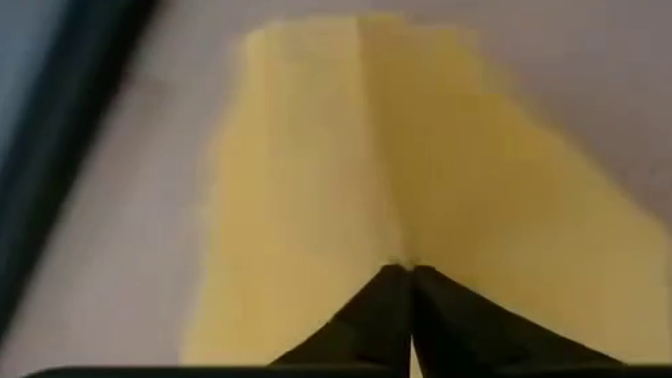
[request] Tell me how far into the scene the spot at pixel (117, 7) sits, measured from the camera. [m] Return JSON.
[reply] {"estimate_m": 0.150}
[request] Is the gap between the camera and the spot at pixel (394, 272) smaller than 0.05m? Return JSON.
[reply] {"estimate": false}
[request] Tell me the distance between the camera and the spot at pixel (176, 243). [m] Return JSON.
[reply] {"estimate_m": 0.161}
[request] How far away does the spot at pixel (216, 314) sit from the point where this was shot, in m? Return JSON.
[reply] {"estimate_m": 0.160}
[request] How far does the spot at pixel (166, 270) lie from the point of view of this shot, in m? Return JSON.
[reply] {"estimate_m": 0.164}
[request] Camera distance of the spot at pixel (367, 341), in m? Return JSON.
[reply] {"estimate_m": 0.063}
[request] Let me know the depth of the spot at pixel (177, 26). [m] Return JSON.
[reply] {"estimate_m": 0.150}
